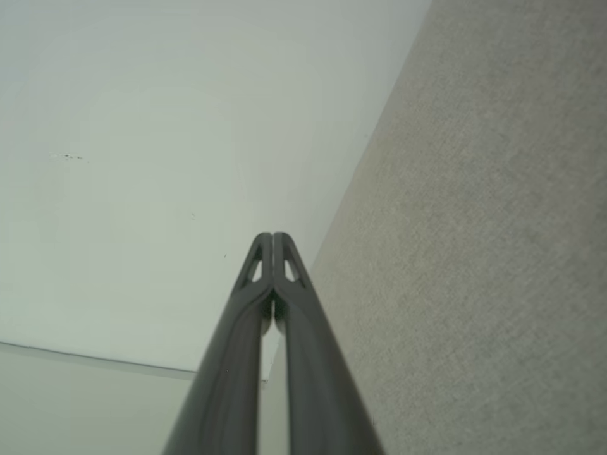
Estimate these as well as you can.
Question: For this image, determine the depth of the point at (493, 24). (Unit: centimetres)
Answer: About 21.2 centimetres from the camera.

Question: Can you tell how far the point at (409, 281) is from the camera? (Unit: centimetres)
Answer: Roughly 24.7 centimetres.

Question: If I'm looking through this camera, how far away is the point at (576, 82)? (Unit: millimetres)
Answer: The camera is 154 millimetres from the point at (576, 82).

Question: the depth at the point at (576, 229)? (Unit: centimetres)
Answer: Its depth is about 14.5 centimetres.

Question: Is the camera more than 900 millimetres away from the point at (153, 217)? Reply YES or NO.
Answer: NO

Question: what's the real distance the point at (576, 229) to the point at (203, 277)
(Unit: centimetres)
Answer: Estimated: 77.0 centimetres.

